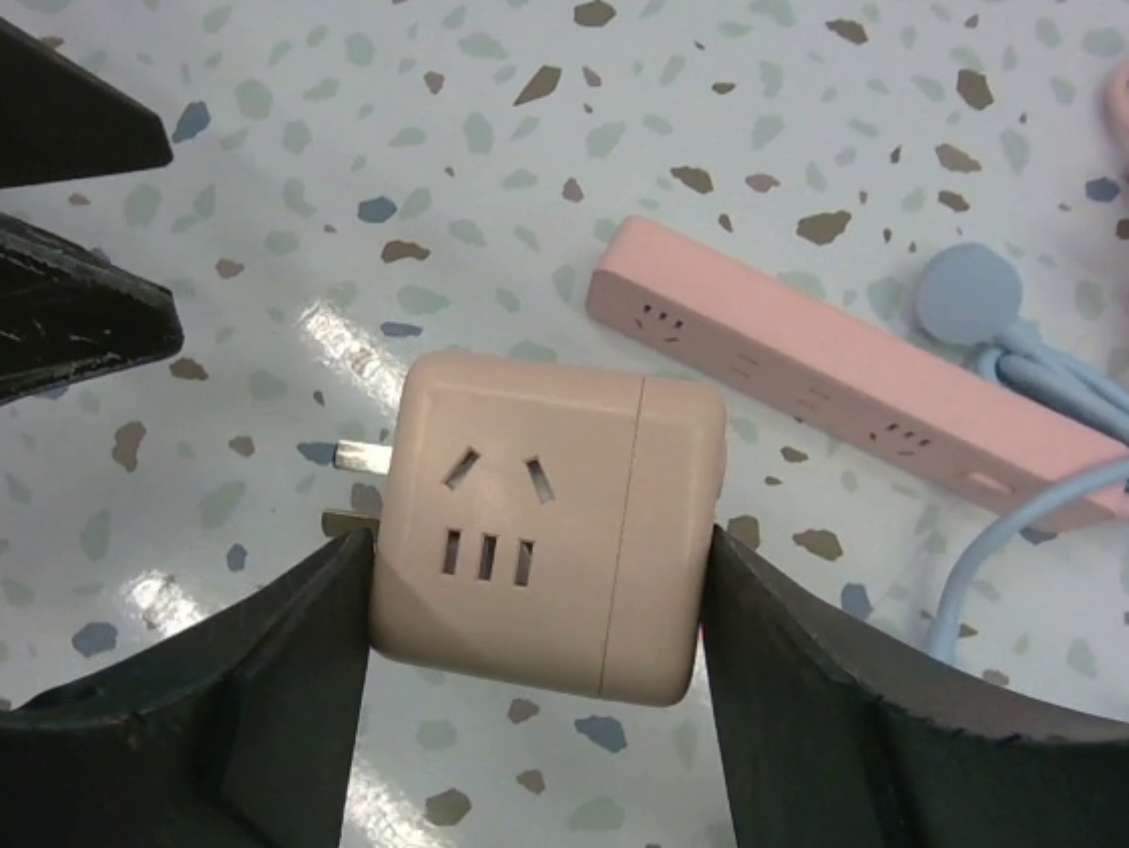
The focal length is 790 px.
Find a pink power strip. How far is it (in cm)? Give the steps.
Position in the image: (850, 394)
Edge pixels: (601, 261), (1059, 479)
Span in the image = sqrt((1059 - 601)**2 + (479 - 261)**2) = 507 px
Physical span ~ 17.4 cm
Distance = focal length * physical span / span in the image = 790 * 17.4 / 507 = 27.1 cm
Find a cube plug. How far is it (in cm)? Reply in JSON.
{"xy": [539, 515], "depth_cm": 13.1}
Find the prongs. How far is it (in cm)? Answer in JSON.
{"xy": [350, 455], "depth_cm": 30.0}
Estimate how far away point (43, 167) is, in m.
0.199
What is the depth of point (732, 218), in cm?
33.2
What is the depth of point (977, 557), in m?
0.273
